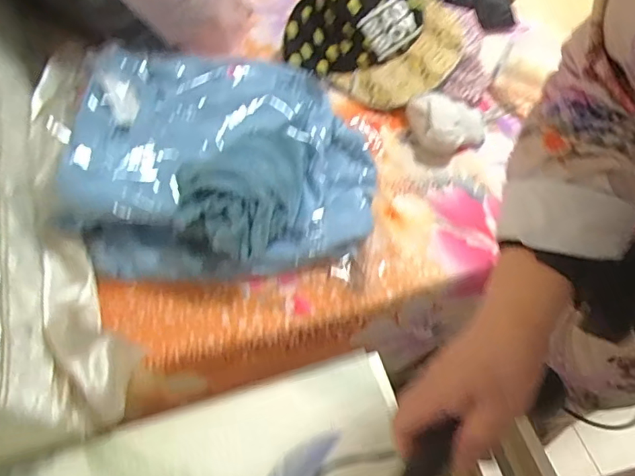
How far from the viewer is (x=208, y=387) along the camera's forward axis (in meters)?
0.560

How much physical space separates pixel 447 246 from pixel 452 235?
0.018 m

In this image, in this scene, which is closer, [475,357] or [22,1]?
[475,357]

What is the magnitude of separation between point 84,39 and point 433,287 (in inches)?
23.73

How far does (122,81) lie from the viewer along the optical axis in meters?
0.593

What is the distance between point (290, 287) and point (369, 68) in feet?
1.172

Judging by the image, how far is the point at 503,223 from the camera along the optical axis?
348 millimetres

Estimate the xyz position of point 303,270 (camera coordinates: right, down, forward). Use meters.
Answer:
(-0.016, 0.036, 0.579)

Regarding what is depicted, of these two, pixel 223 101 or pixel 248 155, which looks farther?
pixel 223 101

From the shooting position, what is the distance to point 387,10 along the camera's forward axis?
72.1 centimetres

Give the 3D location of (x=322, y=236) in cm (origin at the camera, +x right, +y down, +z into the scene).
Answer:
(0.6, -0.2, 58.0)

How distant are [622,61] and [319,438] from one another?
426mm

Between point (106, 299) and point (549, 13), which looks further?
point (549, 13)

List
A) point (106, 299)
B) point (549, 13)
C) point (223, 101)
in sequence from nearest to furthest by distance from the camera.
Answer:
point (106, 299) → point (223, 101) → point (549, 13)

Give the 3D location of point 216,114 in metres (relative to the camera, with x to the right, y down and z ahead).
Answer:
(-0.121, -0.148, 0.618)

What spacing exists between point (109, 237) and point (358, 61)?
0.422m

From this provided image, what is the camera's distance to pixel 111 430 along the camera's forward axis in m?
0.512

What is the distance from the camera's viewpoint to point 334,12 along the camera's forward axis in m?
0.742

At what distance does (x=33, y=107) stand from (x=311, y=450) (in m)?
0.535

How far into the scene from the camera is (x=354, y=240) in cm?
59.1

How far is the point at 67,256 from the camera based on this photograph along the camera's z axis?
0.533 meters

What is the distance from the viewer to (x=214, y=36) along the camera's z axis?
742mm

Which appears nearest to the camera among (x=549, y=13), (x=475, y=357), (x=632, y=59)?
(x=632, y=59)
